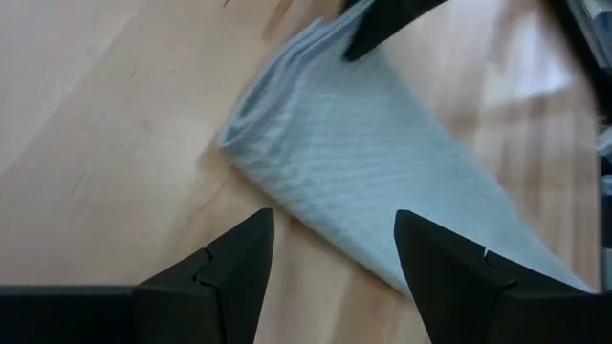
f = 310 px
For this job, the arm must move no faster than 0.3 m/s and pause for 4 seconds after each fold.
Question: What is the distance between the spot at pixel (593,139) and the towel @ (363,172), measured point to point?
Answer: 0.520 m

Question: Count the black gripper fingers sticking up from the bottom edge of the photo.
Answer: There are two black gripper fingers.

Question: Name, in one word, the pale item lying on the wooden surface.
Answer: Cloth

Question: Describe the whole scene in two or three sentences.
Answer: A pale blue-grey cloth lies on a light wooden surface, with the black fingers of a gripper in the foreground. Another dark object, partly out of view, touches the cloth near the top. The right side of the background is blurry and hard to make out.

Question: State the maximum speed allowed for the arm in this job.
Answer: The maximum arm speed is 0.3 m/s.

Question: Which one is closer to the lens, the spot at pixel (449,86) or the towel @ (363,172), in this image?
Answer: the towel @ (363,172)

